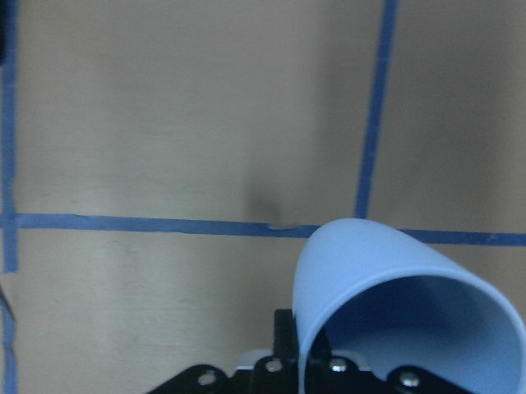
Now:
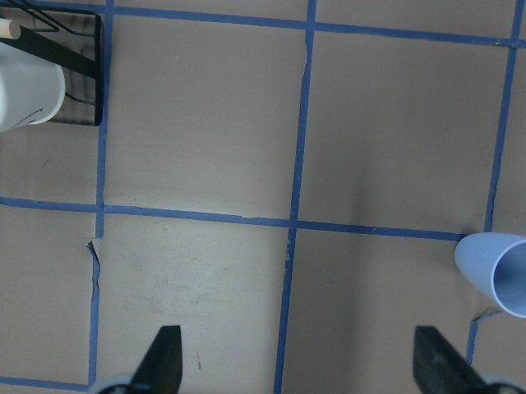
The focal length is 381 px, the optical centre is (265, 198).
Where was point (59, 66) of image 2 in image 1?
out of view
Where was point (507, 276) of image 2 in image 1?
out of view
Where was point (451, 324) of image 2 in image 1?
out of view
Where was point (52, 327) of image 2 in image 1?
out of view
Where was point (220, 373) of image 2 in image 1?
out of view
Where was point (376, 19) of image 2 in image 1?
out of view
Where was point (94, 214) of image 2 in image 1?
[1, 231]
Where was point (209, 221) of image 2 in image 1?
[210, 236]
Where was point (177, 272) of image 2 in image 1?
[156, 324]
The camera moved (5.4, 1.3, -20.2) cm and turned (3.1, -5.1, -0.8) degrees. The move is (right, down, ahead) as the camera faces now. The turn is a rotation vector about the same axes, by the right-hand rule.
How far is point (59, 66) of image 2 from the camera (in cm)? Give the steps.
Same point in image 1: out of view, so can't triangulate
Depth: about 38.2 cm
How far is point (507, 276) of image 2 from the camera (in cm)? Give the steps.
Same point in image 1: out of view, so can't triangulate
Depth: about 45.0 cm
